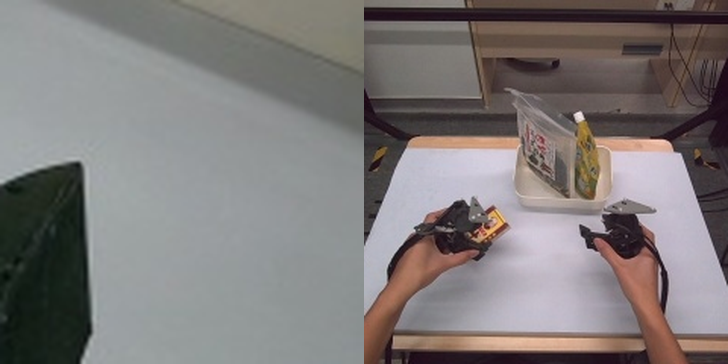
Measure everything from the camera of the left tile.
Prompt: Does the spot at column 303, row 351 appear deeper in the image than the spot at column 35, row 119?
Response: No.

Prompt: How far back from the lens is the spot at column 218, row 229, in millimeters?
Response: 197 millimeters.

Prompt: From this vantage point, how far off is the spot at column 108, row 174, in millimeters?
Response: 212 millimeters.

Prompt: Is the spot at column 325, row 340 at less than 80 millimeters from the camera?
Response: No.

Prompt: Find the distance between the spot at column 100, row 226 and the camera. (in millimeters)
Response: 203 millimeters.

Prompt: Please report the distance between the lens and the spot at column 5, row 263. (in millimeters)
Response: 77 millimeters.

